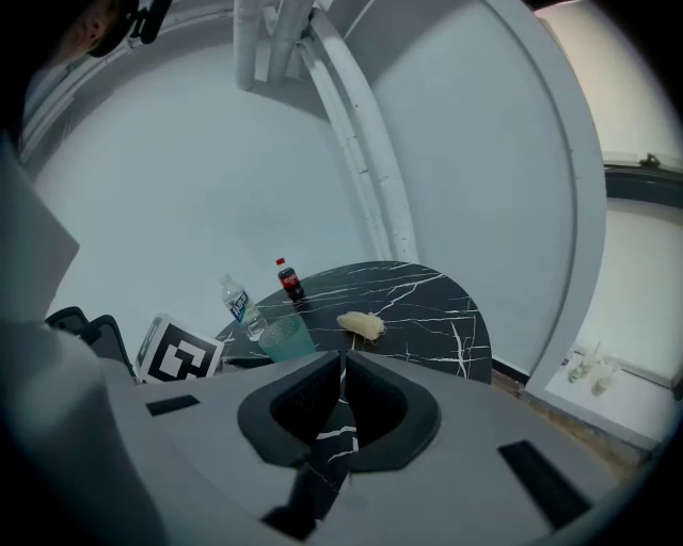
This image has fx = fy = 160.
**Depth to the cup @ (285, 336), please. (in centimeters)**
Maybe 22.1 cm.

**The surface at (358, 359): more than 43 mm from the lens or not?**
yes

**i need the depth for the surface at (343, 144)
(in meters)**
Depth: 0.619 m.

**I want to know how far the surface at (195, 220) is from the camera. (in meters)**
About 0.648 m.

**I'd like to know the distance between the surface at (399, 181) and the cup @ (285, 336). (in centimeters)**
Close to 59.1 cm.

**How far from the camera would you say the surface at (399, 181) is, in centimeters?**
Approximately 52.0 cm.

